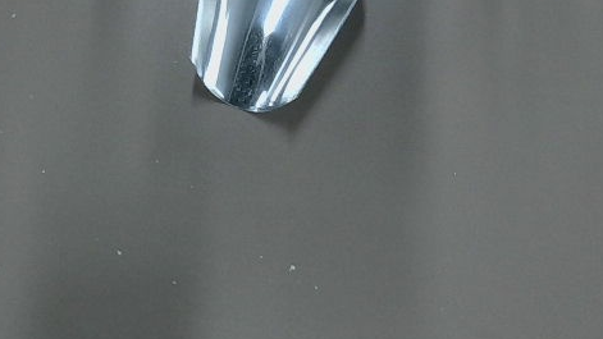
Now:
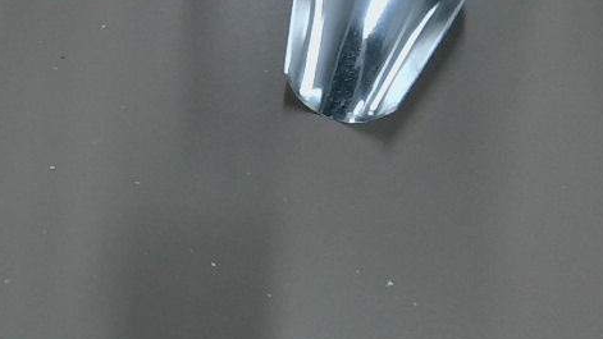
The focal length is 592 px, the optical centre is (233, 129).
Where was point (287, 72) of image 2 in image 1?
[194, 62]
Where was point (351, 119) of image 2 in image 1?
[255, 109]
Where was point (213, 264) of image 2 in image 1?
[118, 253]
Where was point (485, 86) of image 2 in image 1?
[384, 79]
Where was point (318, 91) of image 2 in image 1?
[222, 81]
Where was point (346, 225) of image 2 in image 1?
[251, 213]
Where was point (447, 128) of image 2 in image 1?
[348, 119]
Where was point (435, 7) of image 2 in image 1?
[334, 1]
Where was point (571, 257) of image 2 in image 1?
[462, 241]
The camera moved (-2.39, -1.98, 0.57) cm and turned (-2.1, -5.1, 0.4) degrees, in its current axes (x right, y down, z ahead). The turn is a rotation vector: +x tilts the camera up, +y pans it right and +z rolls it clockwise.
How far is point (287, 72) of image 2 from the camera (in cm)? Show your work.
Match in image 1: (194, 62)
Lens distortion: small
Without the rotation = (194, 62) rotated by (2.1, 5.1, -0.4) degrees = (246, 40)
Parallax in x = 246 − 287 = -41 px
Pixels from centre = 246 − 233 = 13 px
Depth = (focal length × move right − pixels from centre × move ahead) / parallax = (592 × (-2.39) − 13 × 0.57) / (-41) = (-1414.88 − 7.41) / (-41) = -1422.29 / (-41) = 34.7 cm
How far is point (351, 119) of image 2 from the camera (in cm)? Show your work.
Match in image 1: (255, 109)
Lens distortion: small
Without the rotation = (255, 109) rotated by (2.1, 5.1, -0.4) degrees = (308, 87)
Parallax in x = 308 − 351 = -43 px
Pixels from centre = 308 − 233 = 75 px
Depth = (focal length × move right − pixels from centre × move ahead) / parallax = (592 × (-2.39) − 75 × 0.57) / (-43) = (-1414.88 − 42.75) / (-43) = -1457.63 / (-43) = 33.9 cm
